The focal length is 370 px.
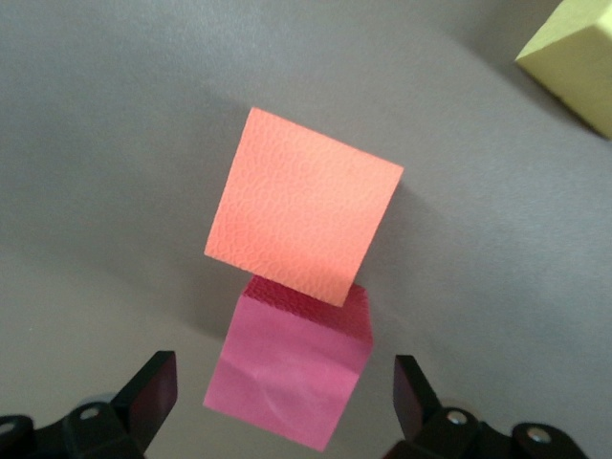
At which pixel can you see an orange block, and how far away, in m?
(301,220), 0.140 m

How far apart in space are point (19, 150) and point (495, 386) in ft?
1.005

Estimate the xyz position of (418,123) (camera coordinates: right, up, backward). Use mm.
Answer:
(55, 55, -187)

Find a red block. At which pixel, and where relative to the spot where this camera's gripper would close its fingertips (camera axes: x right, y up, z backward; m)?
(292, 379), offset (0.003, -0.001, 0.005)

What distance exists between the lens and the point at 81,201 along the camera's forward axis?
0.211 metres

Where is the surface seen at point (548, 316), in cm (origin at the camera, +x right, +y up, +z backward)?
(13.3, -4.6, -20.4)

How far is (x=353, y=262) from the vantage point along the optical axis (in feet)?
0.468

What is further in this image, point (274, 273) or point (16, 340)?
point (16, 340)

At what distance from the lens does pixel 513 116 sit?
18.2 cm

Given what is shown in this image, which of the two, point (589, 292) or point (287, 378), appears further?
point (589, 292)

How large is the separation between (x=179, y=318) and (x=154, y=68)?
0.141 metres

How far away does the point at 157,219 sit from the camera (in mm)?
210

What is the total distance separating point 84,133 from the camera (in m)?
0.202

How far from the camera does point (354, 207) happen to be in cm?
13.7

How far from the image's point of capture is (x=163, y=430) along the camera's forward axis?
0.801 feet

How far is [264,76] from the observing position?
188 millimetres

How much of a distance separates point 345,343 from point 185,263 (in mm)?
110

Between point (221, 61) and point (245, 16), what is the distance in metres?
0.024

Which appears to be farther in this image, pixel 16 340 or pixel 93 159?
pixel 16 340
